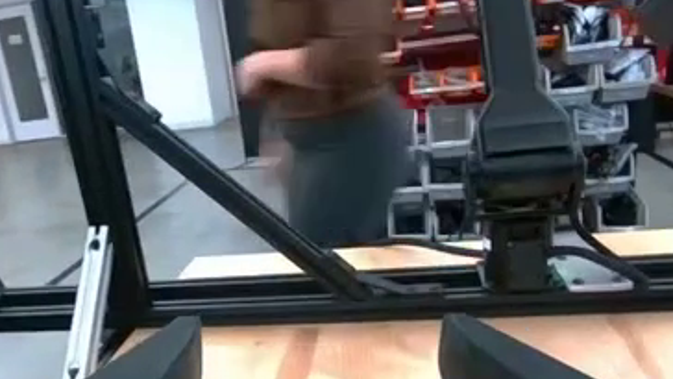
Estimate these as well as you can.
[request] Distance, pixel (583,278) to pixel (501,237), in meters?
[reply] 0.080
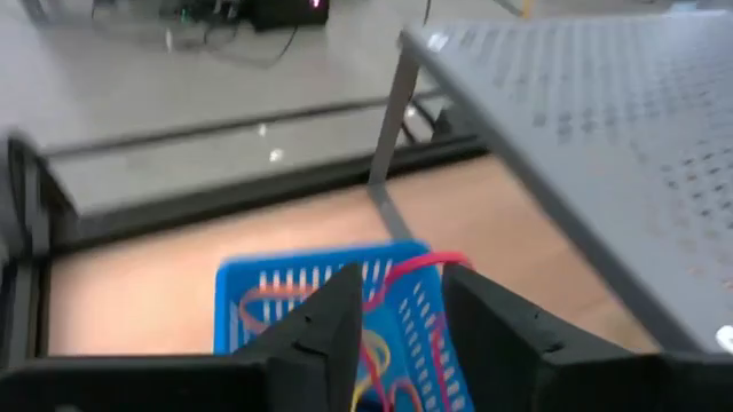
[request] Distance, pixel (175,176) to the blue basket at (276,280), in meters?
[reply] 1.328
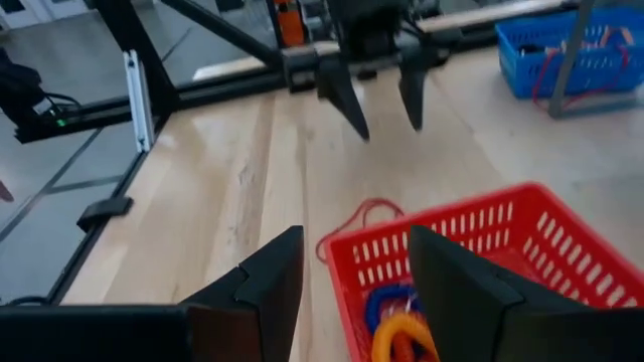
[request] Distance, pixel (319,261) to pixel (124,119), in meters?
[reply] 0.476
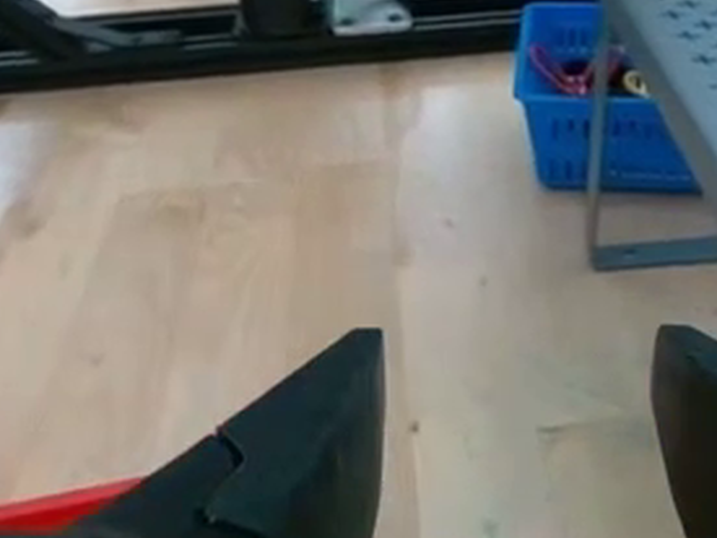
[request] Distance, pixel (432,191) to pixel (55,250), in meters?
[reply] 0.186
